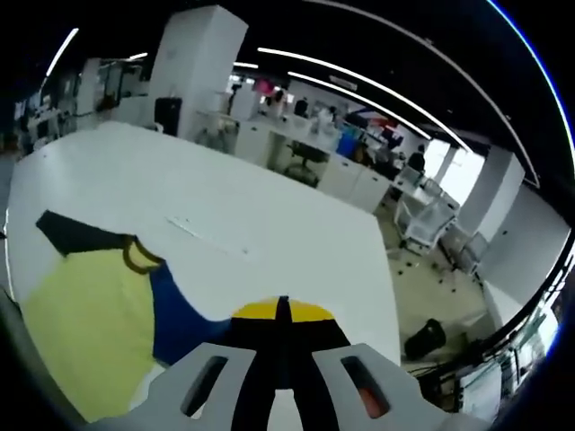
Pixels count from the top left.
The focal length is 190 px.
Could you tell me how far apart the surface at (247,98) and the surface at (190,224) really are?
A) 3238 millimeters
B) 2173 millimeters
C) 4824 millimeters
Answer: B)
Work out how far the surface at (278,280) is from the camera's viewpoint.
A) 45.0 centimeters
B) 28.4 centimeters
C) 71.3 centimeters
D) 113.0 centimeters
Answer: A)
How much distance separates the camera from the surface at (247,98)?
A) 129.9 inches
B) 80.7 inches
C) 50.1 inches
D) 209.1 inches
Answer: B)
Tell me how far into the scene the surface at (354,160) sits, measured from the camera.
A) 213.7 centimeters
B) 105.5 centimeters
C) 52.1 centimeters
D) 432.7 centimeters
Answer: A)
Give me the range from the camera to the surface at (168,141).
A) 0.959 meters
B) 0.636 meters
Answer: A)
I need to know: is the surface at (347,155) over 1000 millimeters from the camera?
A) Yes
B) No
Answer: A)
